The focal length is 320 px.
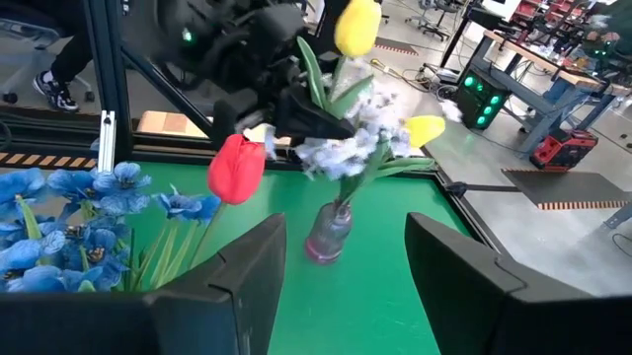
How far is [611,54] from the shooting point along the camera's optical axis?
9.479 feet

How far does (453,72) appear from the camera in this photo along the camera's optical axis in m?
4.124

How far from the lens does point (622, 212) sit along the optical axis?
8.699ft

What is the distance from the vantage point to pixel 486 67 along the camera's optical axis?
3.464 m

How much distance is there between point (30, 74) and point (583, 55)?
4.594 meters

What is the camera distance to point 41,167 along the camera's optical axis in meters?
0.565

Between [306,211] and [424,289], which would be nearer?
[424,289]

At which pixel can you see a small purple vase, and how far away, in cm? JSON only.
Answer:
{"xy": [329, 232], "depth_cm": 50.4}

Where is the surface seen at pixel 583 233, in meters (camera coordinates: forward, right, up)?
(2.500, 2.116, -0.460)

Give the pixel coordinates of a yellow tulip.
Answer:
(425,128)

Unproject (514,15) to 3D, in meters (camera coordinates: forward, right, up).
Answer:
(3.432, 2.168, 1.730)

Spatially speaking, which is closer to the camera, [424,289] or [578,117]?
[424,289]

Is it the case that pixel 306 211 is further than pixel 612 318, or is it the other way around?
pixel 306 211

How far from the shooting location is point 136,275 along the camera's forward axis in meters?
0.224

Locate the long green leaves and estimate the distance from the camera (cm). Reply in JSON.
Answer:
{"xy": [315, 80], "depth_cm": 31.1}

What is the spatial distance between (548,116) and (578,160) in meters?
0.638

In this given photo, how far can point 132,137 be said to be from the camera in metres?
0.626

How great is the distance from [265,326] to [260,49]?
284 mm

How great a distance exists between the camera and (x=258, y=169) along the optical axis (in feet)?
0.765

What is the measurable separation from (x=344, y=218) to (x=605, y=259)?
2.805 metres
